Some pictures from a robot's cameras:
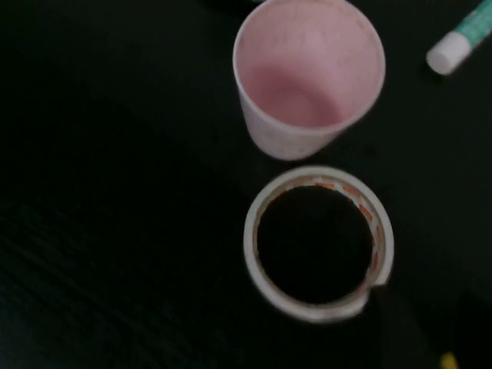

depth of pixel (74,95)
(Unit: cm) 32.1
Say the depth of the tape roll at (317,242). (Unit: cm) 30.8
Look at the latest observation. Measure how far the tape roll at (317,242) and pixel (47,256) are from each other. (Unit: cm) 17.4
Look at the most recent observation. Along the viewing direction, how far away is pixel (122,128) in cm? 31.7
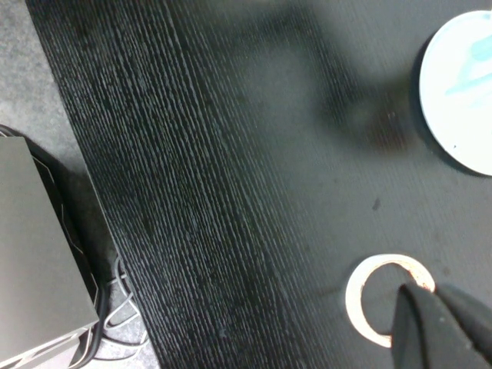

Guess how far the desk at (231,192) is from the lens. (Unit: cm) 45.7
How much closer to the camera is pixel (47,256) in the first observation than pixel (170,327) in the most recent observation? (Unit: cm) 14.0
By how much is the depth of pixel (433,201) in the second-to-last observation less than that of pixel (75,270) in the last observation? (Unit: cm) 82.5
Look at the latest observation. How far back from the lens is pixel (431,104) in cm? 51.2
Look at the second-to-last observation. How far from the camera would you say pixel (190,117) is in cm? 32.2
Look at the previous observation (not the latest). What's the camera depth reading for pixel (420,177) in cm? 32.1
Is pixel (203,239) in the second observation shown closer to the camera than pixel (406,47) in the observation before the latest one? nope
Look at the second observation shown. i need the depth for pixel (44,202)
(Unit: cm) 113.9
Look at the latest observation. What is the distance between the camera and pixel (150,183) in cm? 44.0
